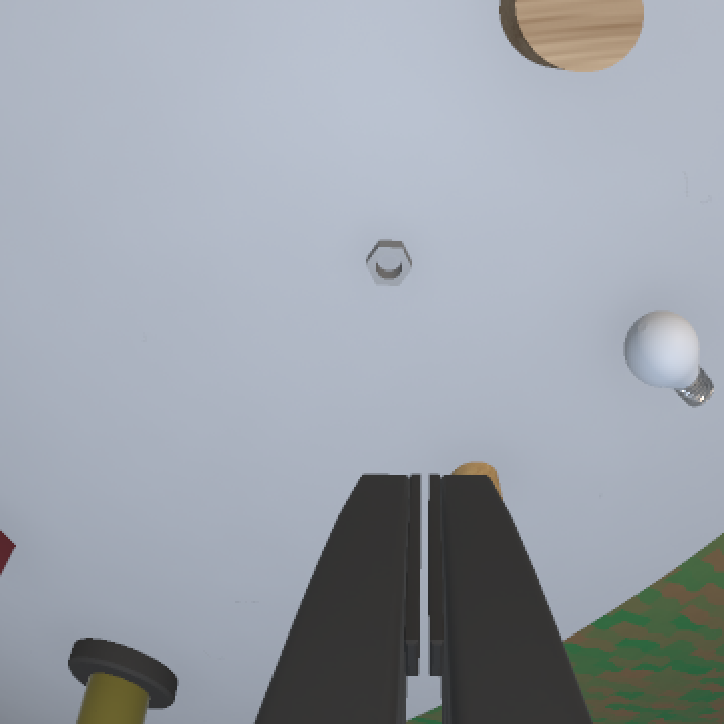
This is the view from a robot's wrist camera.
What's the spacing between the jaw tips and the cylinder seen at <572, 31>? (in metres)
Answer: 0.117 metres
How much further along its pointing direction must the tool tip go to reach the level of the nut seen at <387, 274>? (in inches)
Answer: 4.2 inches
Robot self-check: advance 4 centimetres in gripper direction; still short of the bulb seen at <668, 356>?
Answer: yes
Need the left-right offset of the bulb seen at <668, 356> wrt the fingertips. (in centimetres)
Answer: right by 8.1 centimetres
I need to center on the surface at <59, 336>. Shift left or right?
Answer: left
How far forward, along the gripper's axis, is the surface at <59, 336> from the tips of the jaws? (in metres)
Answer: 0.106 metres
